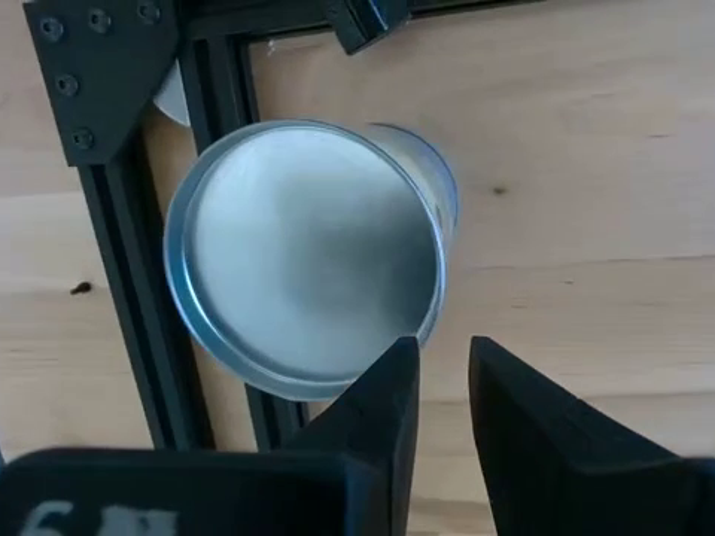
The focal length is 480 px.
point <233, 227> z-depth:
12.4 cm.
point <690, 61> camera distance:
16.3 cm.
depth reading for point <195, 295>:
12.9 cm.
